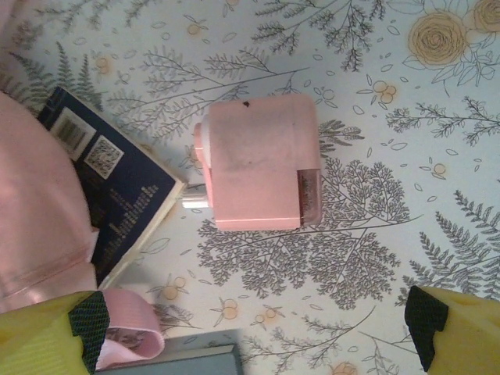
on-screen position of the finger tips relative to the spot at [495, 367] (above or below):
above
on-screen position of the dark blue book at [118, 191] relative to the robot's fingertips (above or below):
above
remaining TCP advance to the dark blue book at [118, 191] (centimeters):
13.2
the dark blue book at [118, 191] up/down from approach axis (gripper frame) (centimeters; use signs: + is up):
-2.5
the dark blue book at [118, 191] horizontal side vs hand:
left
